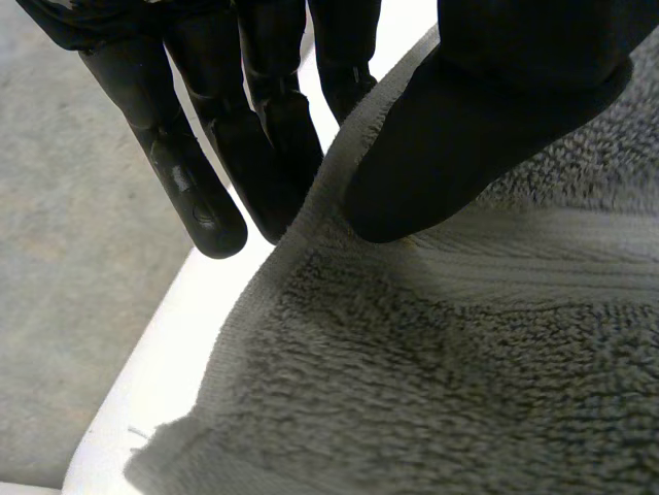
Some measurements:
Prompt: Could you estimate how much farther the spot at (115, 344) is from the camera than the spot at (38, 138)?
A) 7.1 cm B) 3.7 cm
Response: A) 7.1 cm

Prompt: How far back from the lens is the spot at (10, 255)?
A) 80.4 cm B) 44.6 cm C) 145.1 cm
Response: B) 44.6 cm

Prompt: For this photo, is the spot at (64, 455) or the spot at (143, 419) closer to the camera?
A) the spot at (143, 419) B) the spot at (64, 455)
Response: A) the spot at (143, 419)

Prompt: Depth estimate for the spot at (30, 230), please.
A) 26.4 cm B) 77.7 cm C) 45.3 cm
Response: C) 45.3 cm

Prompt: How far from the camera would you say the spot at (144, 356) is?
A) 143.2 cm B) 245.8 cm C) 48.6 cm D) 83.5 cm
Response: C) 48.6 cm

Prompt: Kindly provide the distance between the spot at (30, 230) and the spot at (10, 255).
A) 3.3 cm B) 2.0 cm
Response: A) 3.3 cm

